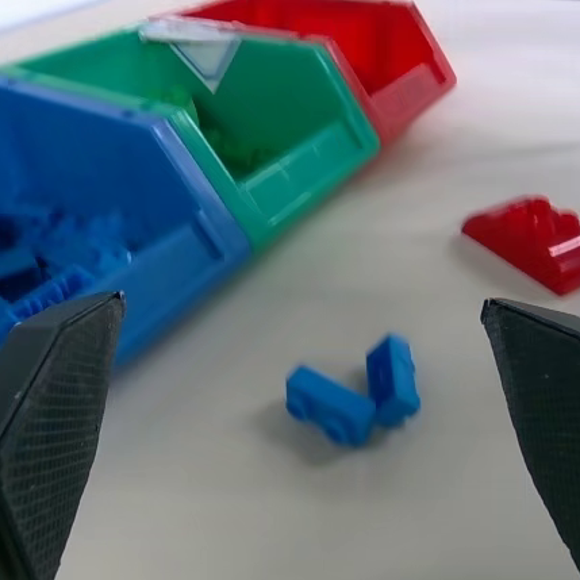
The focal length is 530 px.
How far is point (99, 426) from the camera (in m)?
0.088
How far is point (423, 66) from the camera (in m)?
0.345
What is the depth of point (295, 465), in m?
0.174
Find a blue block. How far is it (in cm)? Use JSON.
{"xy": [317, 400], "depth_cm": 18.3}
